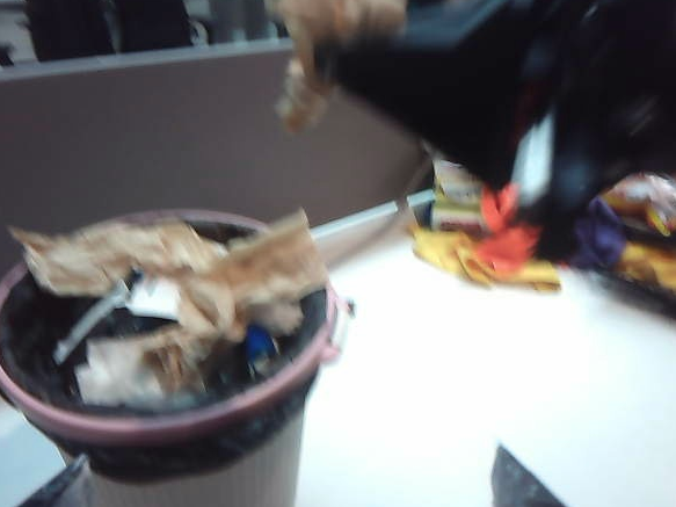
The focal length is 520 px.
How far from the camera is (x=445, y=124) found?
0.190 m

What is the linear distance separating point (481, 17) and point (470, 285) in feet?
2.467

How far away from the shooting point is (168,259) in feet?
1.438

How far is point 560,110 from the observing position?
150mm

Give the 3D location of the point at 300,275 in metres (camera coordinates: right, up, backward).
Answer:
(-0.030, -0.018, -0.424)

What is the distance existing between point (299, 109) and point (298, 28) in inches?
1.53

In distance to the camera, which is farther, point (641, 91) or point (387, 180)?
point (387, 180)

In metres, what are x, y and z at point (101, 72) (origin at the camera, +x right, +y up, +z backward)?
(-0.274, 0.210, -0.619)

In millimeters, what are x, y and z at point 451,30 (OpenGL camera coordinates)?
(38, 74, -177)

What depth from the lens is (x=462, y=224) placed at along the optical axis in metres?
0.953

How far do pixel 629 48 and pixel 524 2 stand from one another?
33 millimetres

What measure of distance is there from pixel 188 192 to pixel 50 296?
37.9 centimetres

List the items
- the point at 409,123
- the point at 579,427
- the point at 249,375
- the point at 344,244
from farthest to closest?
the point at 344,244, the point at 579,427, the point at 249,375, the point at 409,123

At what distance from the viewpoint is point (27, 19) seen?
8.598 ft

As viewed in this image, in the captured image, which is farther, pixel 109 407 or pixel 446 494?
pixel 446 494

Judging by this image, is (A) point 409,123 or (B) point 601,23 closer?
(B) point 601,23

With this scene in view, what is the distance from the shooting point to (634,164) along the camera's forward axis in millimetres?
166

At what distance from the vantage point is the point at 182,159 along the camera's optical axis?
733 mm

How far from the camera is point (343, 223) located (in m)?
1.016

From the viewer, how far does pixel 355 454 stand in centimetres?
60.1

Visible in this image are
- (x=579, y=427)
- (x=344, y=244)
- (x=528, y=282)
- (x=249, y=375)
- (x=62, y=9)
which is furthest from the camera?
(x=62, y=9)

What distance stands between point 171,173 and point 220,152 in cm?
7.8

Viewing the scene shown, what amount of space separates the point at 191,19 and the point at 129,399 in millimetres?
3451
